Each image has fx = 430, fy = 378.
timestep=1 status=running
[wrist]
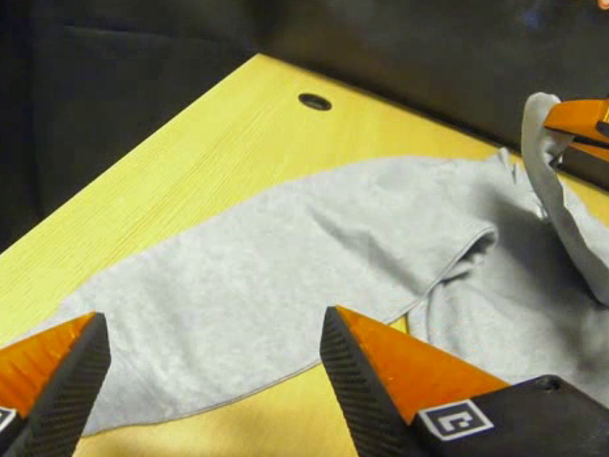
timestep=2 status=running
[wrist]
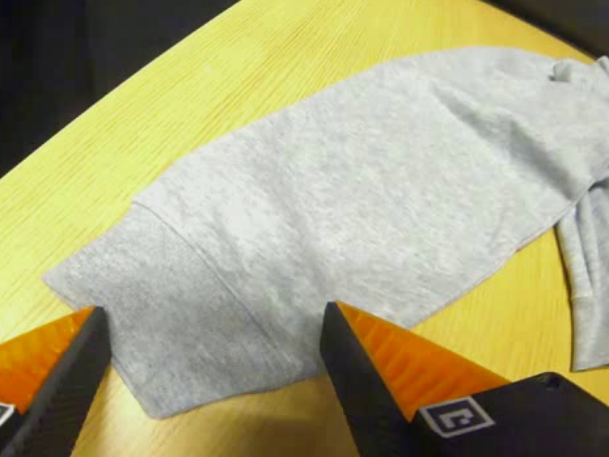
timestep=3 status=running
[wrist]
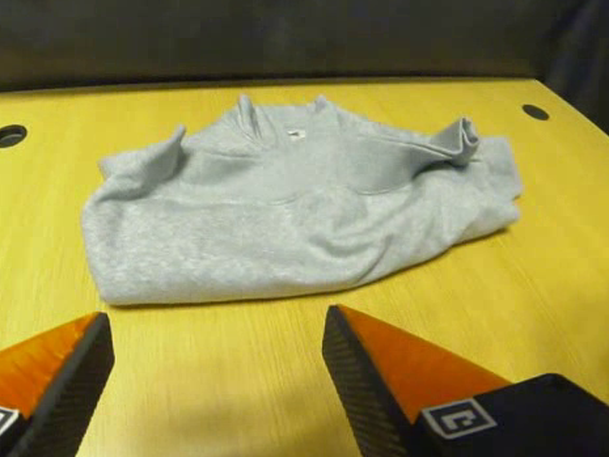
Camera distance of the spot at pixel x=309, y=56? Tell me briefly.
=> Estimated at 54.9cm.
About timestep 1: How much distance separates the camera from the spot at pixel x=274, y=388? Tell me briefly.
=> 24.5cm.
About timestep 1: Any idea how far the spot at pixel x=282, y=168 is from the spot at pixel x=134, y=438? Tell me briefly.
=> Around 32.2cm.
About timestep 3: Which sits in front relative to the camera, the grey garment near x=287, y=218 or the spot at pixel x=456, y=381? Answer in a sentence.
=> The spot at pixel x=456, y=381 is in front.
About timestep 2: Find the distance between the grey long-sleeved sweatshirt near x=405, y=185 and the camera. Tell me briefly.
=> About 23.2cm.
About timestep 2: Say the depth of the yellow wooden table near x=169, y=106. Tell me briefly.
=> 21.6cm.
